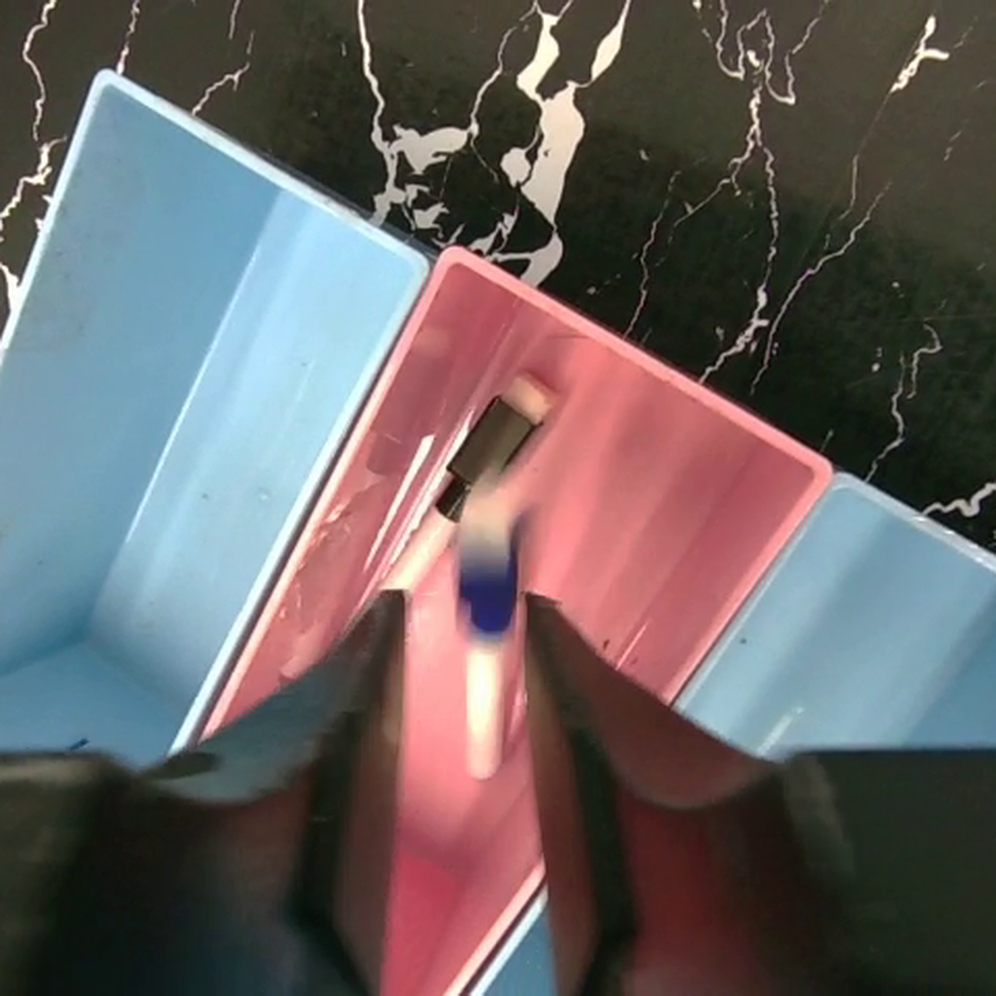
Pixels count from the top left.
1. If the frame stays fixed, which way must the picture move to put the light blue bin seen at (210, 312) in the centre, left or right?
right
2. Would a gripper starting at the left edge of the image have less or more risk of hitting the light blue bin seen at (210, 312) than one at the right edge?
more
